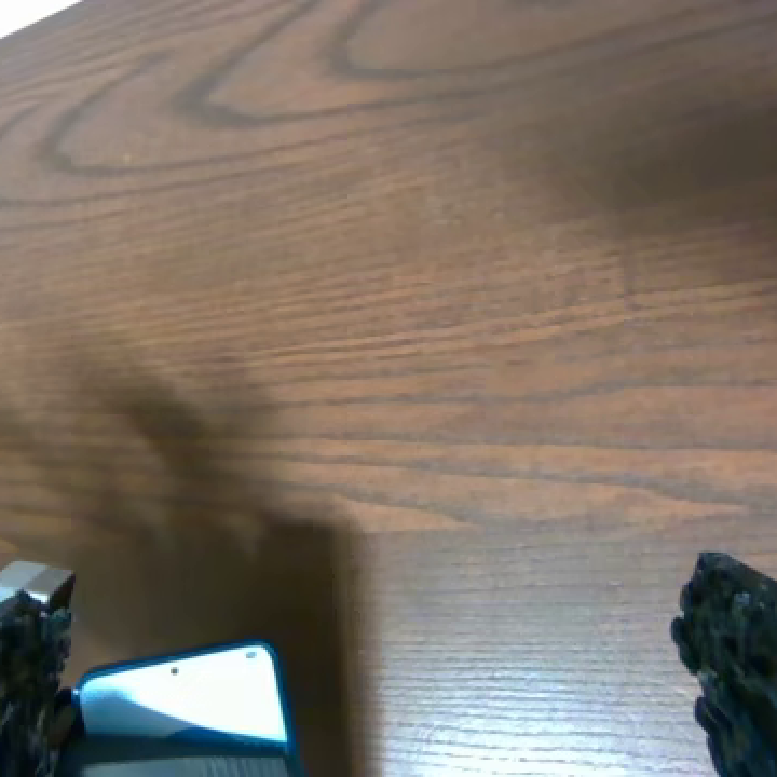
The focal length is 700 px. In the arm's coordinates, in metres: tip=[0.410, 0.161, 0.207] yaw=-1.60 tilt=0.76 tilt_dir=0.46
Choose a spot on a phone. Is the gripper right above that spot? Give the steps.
Phone: at (186, 711)
Going straight down, the gripper lands at: (557, 579)
Gap right in the image ≈ -0.126 m
Gap up in the image ≈ -0.049 m
Image right, in the arm's axes = (cos(yaw), sin(yaw)) = (cos(-1.60), sin(-1.60)) = (-0.029, -1.000)
Image up, in the arm's axes = (-sin(yaw), cos(yaw)) = (1.000, -0.029)
Move = gap right × image right + gap up × image up = -0.126 × (-0.029, -1.000) + (-0.049) × (1.000, -0.029) = (-0.045, 0.127) m
Target = tip + move = (0.410, 0.161) + (-0.045, 0.127) = (0.365, 0.288) m
Distance to move = √((-0.045)² + 0.127²) = 0.135 m
Lined up (within 0.02 m)? 0.135 ≥ 0.02, so no
